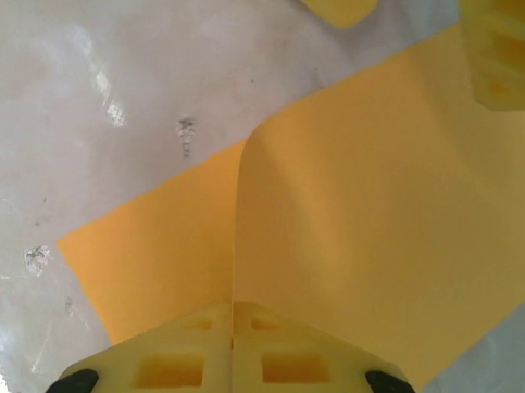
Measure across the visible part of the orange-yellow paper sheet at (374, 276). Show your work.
Actual size ~ 10.0 cm
Edge pixels: (279, 113), (433, 376)
Size in pixels = sqrt((433 - 279)**2 + (376 - 113)**2) = 305 px
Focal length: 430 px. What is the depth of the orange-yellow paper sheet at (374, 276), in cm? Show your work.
Distance from the camera = focal length * actual size / size in pixels = 430 * 10.0 / 305 = 14.1 cm
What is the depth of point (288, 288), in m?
0.128
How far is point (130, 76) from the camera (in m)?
0.120
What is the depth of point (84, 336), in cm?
11.9
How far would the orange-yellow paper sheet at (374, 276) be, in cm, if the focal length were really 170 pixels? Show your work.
Distance from the camera = focal length * actual size / size in pixels = 170 * 10.0 / 305 = 5.6 cm
